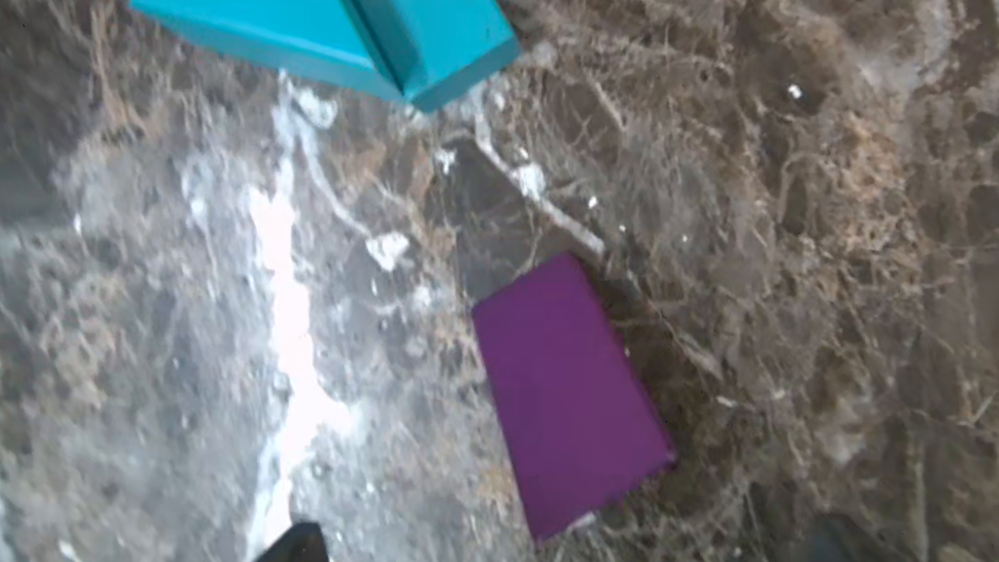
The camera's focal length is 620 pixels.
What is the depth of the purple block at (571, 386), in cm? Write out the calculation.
Physical size: about 2.8 cm
Edges: (499, 422), (628, 359)
Size in pixels = sqrt((628 - 499)^2 + (422 - 359)^2) = 144 px
Distance = focal length * physical size / size in pixels = 620 * 2.8 / 144 = 12.1 cm
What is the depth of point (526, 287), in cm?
14.3
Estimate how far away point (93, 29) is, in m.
0.164
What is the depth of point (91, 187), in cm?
16.0
